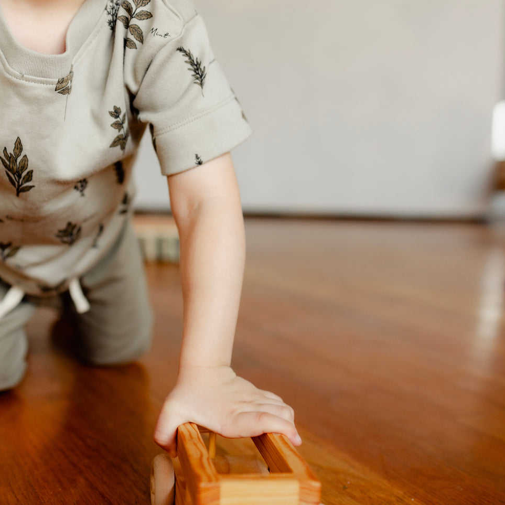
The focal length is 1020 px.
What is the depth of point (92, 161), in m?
0.804
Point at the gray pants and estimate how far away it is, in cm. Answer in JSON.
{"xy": [5, 337], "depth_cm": 98.4}
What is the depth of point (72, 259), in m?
0.956
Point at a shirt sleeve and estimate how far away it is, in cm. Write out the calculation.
Location: (189, 102)
Edge pixels: (185, 23), (197, 164)
Size in pixels = sqrt((197 - 185)^2 + (164 - 23)^2) = 142 px
Physical size ≈ 10.7 cm
Distance from the camera = focal length * physical size / size in pixels = 1020 * 10.7 / 142 = 76.9 cm
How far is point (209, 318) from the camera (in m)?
0.724
